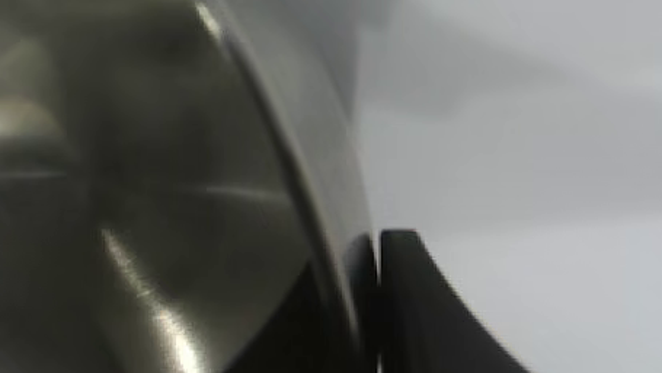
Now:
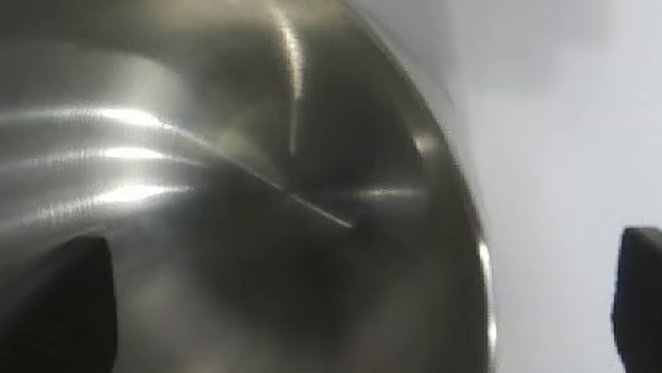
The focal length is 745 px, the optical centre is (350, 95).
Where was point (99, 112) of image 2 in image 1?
out of view
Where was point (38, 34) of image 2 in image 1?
out of view
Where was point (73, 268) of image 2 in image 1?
on the gripper
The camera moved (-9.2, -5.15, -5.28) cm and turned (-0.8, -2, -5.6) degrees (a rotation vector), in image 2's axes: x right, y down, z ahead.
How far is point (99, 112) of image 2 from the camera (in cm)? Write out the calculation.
Match in image 1: out of view, so can't triangulate
Estimated depth ≈ 28.8 cm
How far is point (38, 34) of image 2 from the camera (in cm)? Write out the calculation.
Match in image 1: out of view, so can't triangulate
Estimated depth ≈ 25.2 cm
